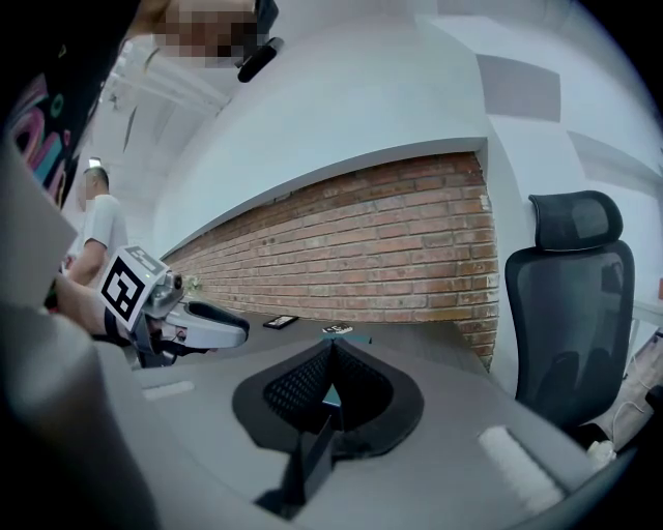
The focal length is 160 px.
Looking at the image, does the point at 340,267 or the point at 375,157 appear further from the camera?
the point at 340,267

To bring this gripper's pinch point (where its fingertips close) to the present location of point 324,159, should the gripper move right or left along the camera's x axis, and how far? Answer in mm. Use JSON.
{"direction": "left", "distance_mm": 30}

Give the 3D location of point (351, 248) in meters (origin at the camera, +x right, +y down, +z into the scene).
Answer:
(0.076, -0.060, 0.664)

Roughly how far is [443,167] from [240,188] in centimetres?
102.9

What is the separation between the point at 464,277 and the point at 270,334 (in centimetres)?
80.9

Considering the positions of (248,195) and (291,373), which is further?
(248,195)

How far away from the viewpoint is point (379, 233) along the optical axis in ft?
2.01

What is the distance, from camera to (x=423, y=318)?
55.0 cm

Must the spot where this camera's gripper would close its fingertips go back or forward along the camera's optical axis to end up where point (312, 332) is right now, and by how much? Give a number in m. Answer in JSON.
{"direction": "forward", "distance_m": 0.498}

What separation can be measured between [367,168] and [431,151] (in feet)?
0.90

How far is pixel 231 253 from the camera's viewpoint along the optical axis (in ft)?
3.41

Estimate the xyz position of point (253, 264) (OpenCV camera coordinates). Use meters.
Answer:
(-0.518, 0.011, 0.933)

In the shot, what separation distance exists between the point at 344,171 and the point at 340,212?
0.18 meters

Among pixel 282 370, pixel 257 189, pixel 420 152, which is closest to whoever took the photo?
pixel 282 370

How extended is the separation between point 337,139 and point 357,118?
0.403 ft

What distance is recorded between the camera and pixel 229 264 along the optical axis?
1.06 metres

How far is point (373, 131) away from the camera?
46.7 centimetres

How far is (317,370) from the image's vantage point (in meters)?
0.08

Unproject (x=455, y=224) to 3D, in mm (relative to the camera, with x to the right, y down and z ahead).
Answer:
(456, -146, 491)

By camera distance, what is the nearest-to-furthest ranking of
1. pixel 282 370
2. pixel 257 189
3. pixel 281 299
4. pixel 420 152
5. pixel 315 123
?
pixel 282 370 → pixel 420 152 → pixel 315 123 → pixel 257 189 → pixel 281 299

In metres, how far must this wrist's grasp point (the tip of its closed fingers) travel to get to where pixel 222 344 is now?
0.14

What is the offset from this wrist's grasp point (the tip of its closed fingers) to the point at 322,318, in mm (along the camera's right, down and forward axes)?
(-48, 218, 625)

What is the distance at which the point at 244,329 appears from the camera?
0.19 metres

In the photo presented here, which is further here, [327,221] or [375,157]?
[327,221]

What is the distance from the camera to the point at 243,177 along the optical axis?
77.2cm

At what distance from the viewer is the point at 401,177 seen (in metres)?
0.56

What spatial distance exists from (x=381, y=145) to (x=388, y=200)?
0.21m
